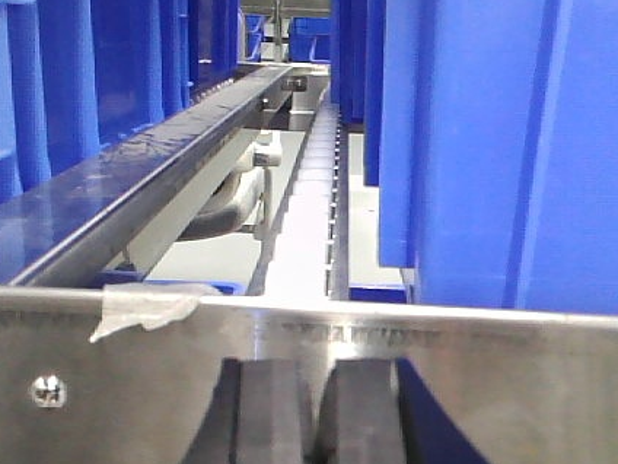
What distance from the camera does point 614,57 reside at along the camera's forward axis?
180 millimetres

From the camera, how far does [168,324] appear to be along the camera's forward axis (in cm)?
18.9

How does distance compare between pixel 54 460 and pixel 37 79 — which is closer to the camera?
pixel 54 460

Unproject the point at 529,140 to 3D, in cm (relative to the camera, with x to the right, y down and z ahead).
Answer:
(6.0, -2.5, 19.7)

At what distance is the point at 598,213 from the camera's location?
203mm

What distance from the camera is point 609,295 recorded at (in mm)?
205

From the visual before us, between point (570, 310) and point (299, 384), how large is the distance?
0.123 m

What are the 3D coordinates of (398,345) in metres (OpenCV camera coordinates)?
(0.024, 0.030, 0.193)

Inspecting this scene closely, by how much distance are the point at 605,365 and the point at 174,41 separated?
0.447 metres

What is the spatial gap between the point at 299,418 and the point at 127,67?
387 mm

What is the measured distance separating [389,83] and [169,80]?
1.161 ft

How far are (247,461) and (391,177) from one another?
0.588ft

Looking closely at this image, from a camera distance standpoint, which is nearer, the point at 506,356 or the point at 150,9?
the point at 506,356

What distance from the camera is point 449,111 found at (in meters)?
0.198

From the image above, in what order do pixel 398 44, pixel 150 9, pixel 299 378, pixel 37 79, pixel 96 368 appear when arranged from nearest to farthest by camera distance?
pixel 299 378 → pixel 96 368 → pixel 398 44 → pixel 37 79 → pixel 150 9

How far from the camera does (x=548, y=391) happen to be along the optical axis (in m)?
0.192

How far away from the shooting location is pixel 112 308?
190mm

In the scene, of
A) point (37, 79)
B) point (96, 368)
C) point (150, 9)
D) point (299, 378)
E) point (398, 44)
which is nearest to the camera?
point (299, 378)

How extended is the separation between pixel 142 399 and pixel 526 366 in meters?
0.102

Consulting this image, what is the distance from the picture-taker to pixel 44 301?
0.197 m

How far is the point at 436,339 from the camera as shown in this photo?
0.194 meters

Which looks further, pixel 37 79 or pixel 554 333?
pixel 37 79

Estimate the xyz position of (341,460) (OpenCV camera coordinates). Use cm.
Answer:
(0.4, 2.8, 8.8)
